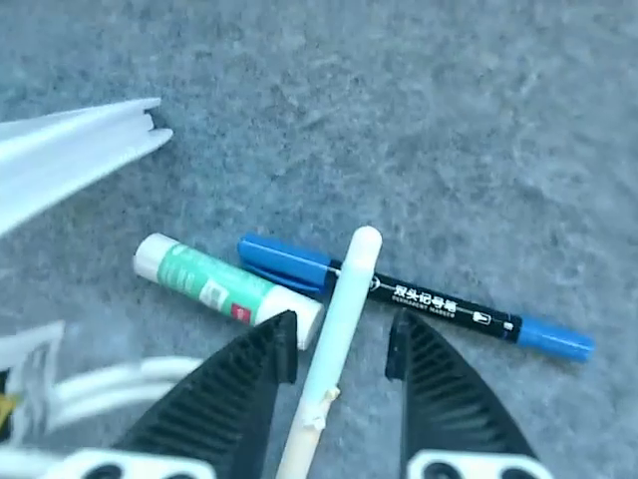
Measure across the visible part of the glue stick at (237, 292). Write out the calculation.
True size ≈ 8.3 cm
Edge pixels: (137, 247), (316, 328)
Apparent size = √((316 − 137)² + (328 − 247)²) = 196 px
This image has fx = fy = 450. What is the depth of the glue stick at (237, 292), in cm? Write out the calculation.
Distance from the camera = focal length × true size ÷ apparent size = 450 × 8.3 ÷ 196 = 19.1 cm
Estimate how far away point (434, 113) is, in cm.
17.9
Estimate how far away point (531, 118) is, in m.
0.171
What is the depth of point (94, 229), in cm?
21.2
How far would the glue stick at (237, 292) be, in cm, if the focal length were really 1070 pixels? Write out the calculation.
Distance from the camera = focal length × true size ÷ apparent size = 1070 × 8.3 ÷ 196 = 45.3 cm
